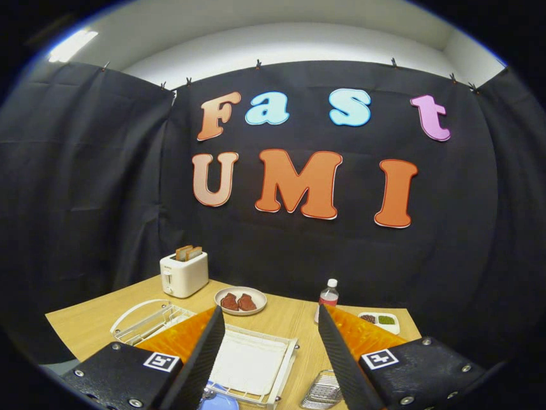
[INFO] depth to the light wooden table seen at <289, 320>: 22.4 inches
[INFO] sensor-to-surface at <400, 214> distance: 26.5 inches
[INFO] nearest to cam (the surface at <290, 299>|the surface at <266, 120>): The surface at <290, 299>
[INFO] estimated depth of the surface at <269, 163>: 34.3 inches
